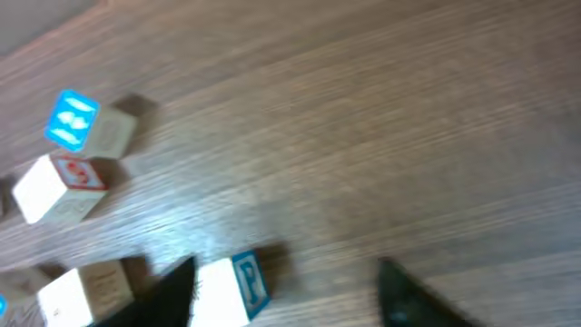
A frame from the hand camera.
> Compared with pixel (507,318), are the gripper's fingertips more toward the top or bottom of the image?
Top
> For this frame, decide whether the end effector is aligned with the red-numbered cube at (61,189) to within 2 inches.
No
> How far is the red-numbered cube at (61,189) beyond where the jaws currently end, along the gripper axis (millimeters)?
Approximately 74 millimeters
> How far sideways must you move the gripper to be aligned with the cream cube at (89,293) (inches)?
4.1 inches left
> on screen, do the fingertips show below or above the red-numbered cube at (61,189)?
Below
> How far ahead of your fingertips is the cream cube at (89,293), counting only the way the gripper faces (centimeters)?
Approximately 3.9 centimeters
